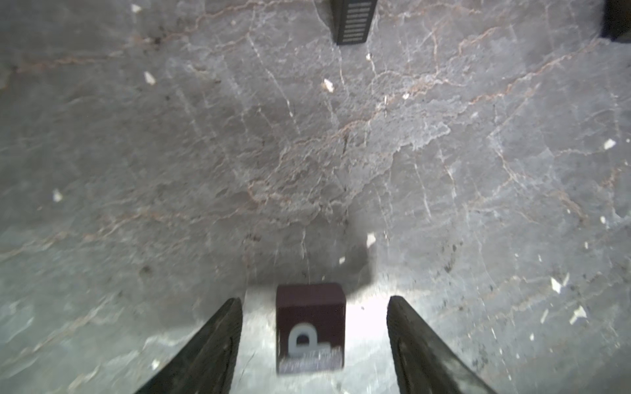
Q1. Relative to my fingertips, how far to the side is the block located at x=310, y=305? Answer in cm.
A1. Left by 0.2cm.

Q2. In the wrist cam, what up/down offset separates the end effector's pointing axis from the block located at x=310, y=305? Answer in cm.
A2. Up by 0.7cm.

